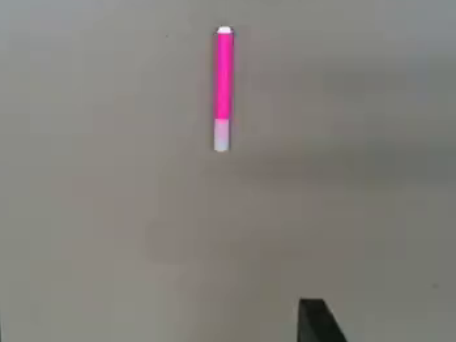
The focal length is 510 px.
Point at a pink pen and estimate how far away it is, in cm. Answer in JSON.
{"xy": [224, 33], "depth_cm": 52.8}
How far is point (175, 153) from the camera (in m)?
0.57
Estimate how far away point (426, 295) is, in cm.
60.1
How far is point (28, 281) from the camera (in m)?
0.62
